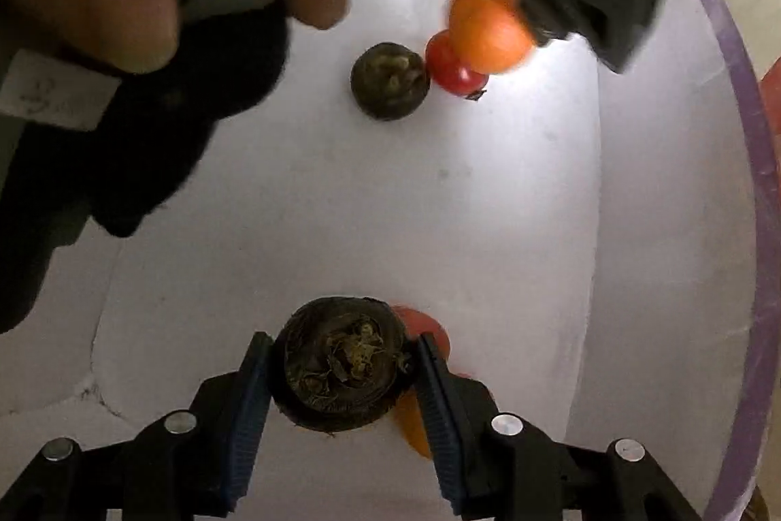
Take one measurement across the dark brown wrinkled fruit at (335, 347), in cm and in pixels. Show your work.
Physical span ≈ 3.7 cm
Endpoints: (330, 298), (345, 429)
Span in pixels = √((345 - 330)² + (429 - 298)²) = 132 px
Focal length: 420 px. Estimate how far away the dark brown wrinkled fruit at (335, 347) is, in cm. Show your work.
Depth = focal length · physical span / span in pixels = 420 · 3.7 / 132 = 11.8 cm
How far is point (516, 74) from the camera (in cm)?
21.3
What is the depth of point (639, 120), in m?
0.173
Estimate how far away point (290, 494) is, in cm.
16.8
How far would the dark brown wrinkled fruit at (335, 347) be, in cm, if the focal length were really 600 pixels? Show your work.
Depth = focal length · physical span / span in pixels = 600 · 3.7 / 132 = 16.8 cm
